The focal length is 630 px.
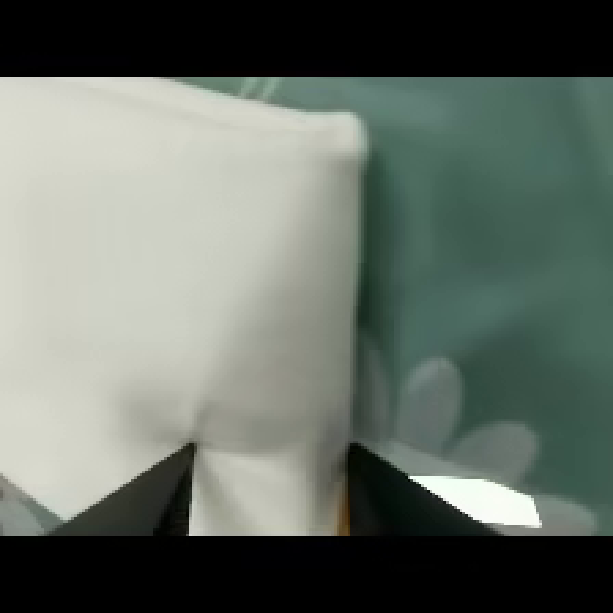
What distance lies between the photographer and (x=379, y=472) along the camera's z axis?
0.553 ft

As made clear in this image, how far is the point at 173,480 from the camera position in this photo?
163 millimetres

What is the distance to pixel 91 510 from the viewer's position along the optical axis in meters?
0.142

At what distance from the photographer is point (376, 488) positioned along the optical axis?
0.162 metres
